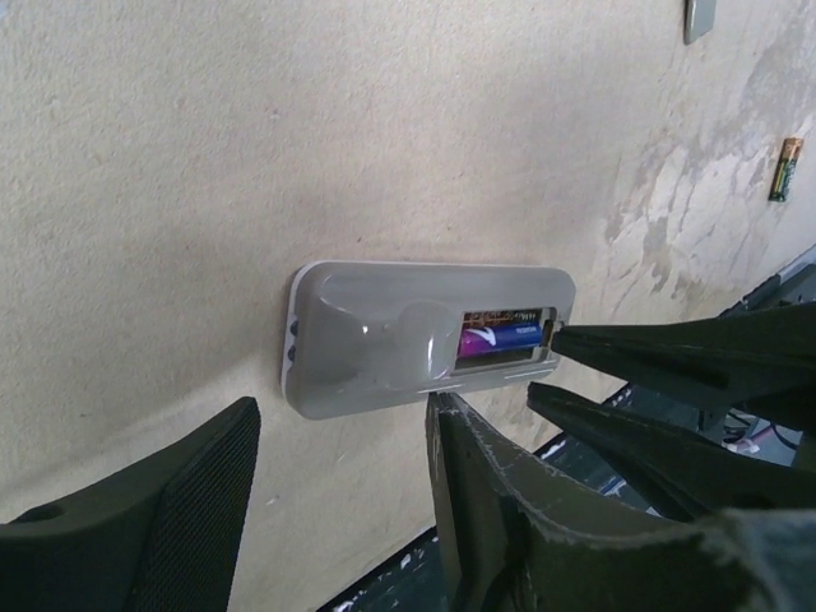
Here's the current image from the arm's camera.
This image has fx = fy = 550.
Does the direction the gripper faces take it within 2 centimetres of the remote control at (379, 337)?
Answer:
Yep.
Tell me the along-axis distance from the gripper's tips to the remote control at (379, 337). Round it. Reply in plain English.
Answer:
The forward distance from the fingertips along the gripper's axis to the remote control at (379, 337) is 1 inch.
